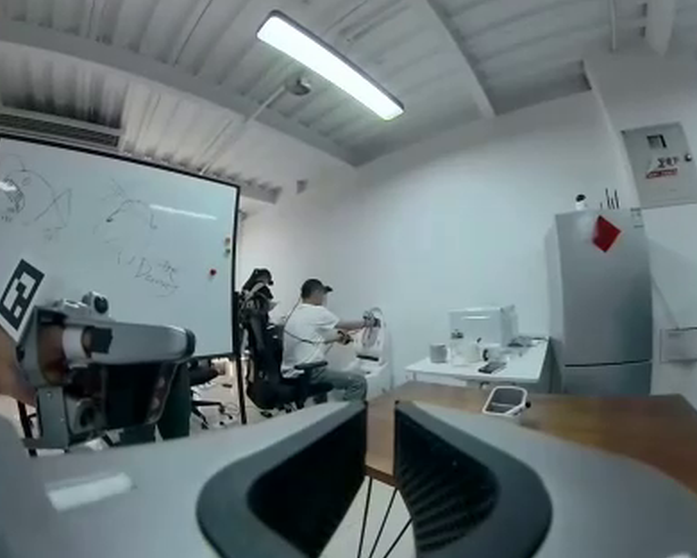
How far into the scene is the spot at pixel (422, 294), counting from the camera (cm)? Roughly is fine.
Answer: Approximately 247 cm.
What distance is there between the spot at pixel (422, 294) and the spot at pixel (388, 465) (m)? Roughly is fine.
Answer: They're about 2.07 m apart.
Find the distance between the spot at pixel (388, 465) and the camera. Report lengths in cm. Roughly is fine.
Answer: 51 cm from the camera.
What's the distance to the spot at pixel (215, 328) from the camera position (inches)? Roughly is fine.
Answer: Estimated at 51 in.
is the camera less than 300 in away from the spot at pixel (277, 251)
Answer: Yes.
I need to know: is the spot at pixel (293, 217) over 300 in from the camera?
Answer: No.
